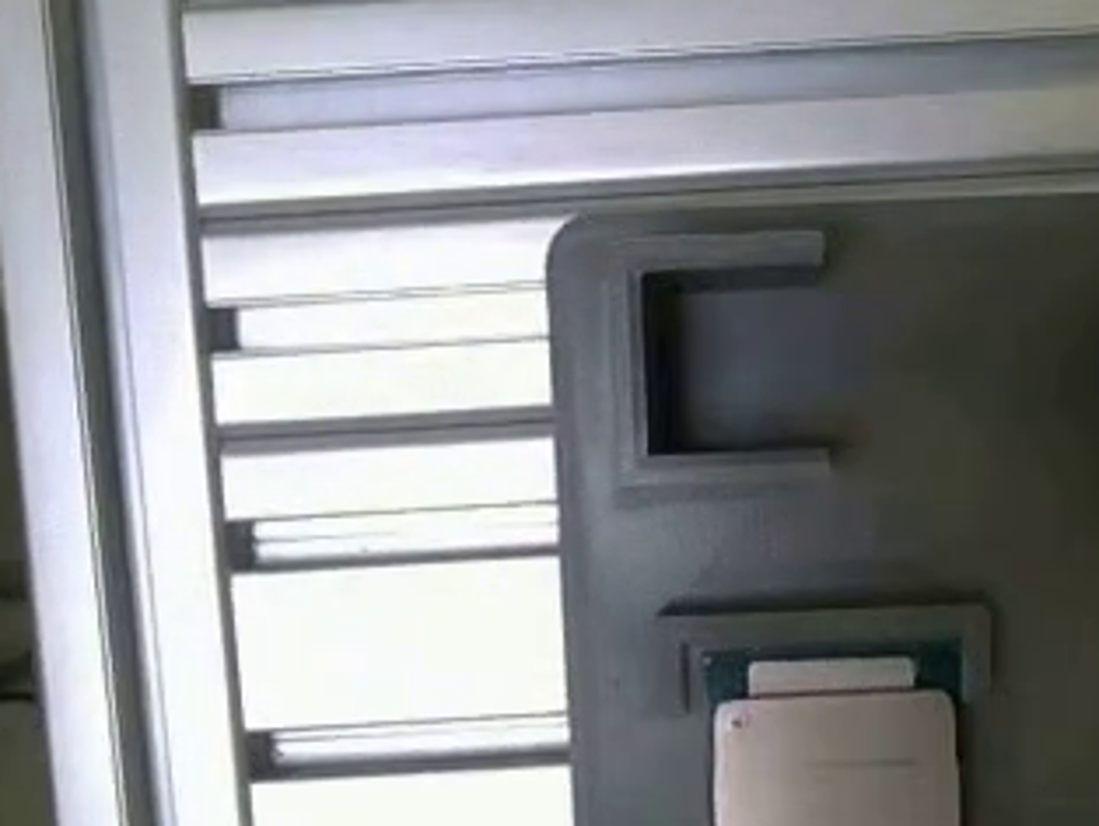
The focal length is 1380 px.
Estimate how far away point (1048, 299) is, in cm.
24.1
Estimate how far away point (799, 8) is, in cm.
24.2
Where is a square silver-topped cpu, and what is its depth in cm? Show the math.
Location: (834, 785)
Endpoints: (717, 808), (958, 794)
Apparent size = √((958 − 717)² + (808 − 794)²) = 241 px
Real size ≈ 4.1 cm
Distance from the camera = focal length × real size ÷ apparent size = 1380 × 4.1 ÷ 241 = 23.5 cm
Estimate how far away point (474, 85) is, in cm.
24.4
